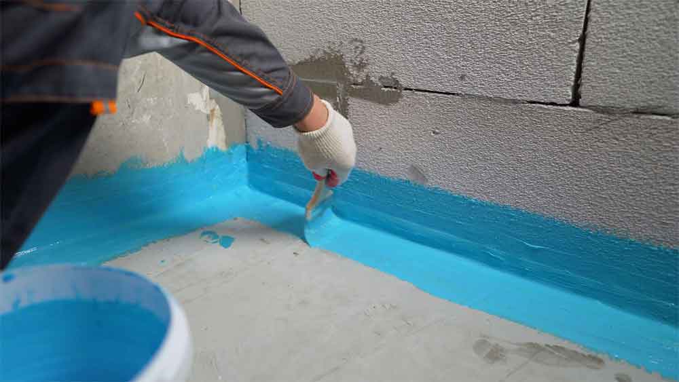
Q: For this image, determine the depth of the surface at (x=5, y=304). Tell me briefly.
A: Maybe 725 mm.
Q: Tell me: the jacket sleeve cuff at (x=288, y=104) or the surface at (x=2, y=174), which is nearer the camera? Tell me briefly.
A: The surface at (x=2, y=174).
Q: If I'm looking through this camera, how far away is the paintbrush at (x=317, y=211)? Answer in a sentence.
A: The depth is 1387 mm.
Q: Which is nearer in depth, the surface at (x=51, y=77) or the white knitted glove at (x=329, y=148)? Tell me briefly.
A: The surface at (x=51, y=77), it seems.
Q: Taking depth into account, what's the distance between the surface at (x=51, y=77) and the white knitted glove at (x=329, y=148)? Tell me briefly.
A: Estimated: 582 mm.
Q: Estimate the real-world distance between the jacket sleeve cuff at (x=288, y=104) and the surface at (x=5, y=304). Tell me briefly.
A: Looks like 500 mm.
Q: what depth is the surface at (x=383, y=120) at
Answer in a sentence.
A: The camera is 1331 mm from the surface at (x=383, y=120).
